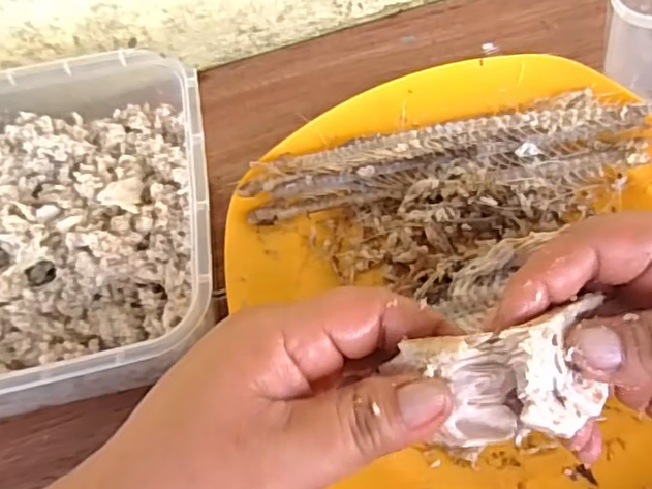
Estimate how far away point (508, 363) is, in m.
0.19
